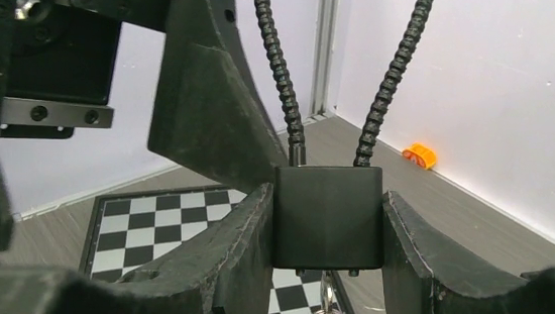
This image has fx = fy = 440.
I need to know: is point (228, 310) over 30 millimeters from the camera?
Yep
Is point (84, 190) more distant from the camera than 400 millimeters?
Yep
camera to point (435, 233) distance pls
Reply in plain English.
In camera coordinates, point (435, 233) has a depth of 98 millimeters.
